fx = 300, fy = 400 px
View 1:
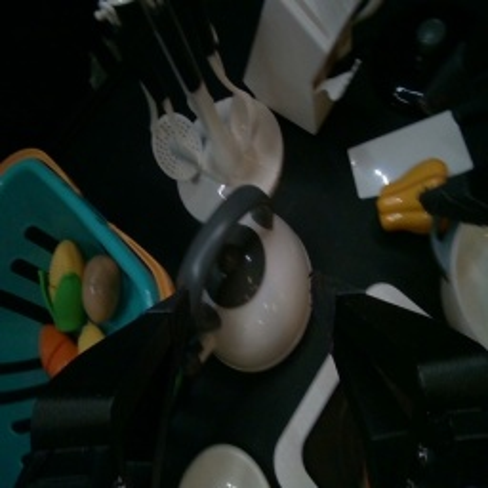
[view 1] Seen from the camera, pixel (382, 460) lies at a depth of 3.9 inches.
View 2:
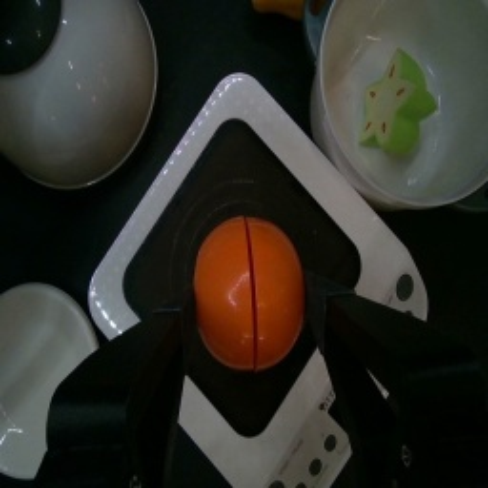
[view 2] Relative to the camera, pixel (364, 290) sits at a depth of 7.4 inches.
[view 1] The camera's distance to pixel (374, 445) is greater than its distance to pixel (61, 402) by 1.2 inches.
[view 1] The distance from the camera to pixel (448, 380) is 2.8 inches.
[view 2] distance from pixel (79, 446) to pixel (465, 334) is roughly 9.7 inches
